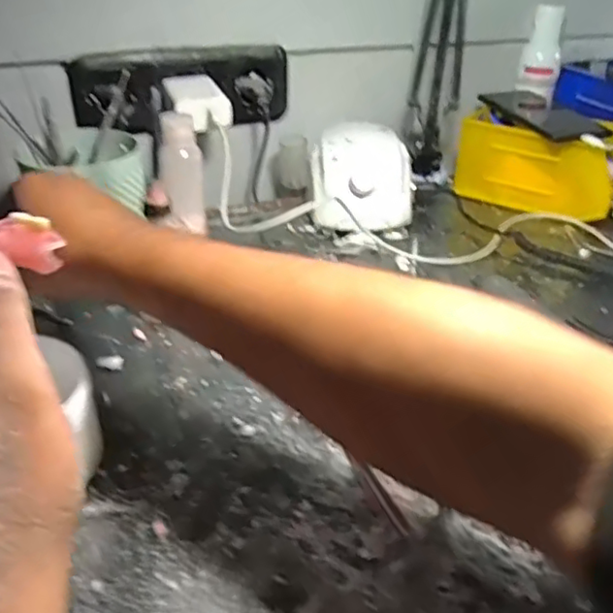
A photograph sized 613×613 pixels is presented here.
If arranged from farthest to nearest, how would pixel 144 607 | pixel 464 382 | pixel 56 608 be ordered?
pixel 144 607 > pixel 464 382 > pixel 56 608

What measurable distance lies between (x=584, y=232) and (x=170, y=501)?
19.87 inches

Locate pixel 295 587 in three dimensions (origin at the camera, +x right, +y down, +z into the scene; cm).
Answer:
(-0.5, 13.8, 30.8)

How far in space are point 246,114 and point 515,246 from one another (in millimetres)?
320

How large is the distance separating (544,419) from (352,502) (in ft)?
0.529

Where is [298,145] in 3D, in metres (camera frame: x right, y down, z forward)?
(-0.009, -0.174, 0.678)

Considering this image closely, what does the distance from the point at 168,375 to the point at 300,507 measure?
0.148m

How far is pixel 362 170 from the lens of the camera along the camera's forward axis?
0.634 meters

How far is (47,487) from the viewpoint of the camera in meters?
0.202

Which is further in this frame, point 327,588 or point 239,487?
point 239,487

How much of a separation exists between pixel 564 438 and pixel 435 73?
0.568 m

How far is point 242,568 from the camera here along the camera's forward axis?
315 mm

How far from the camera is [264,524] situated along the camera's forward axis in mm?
338

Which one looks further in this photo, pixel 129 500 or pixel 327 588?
pixel 129 500

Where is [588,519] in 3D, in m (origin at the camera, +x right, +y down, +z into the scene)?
(0.096, 0.072, 0.212)

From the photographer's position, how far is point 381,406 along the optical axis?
0.248 m

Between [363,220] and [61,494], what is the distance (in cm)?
46.8

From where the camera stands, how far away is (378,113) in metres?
0.809

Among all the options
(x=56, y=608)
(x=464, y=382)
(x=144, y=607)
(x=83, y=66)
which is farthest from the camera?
(x=83, y=66)

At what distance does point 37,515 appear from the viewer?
0.197 m

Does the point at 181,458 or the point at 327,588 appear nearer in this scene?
the point at 327,588

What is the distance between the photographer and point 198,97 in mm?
595

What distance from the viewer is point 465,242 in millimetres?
639
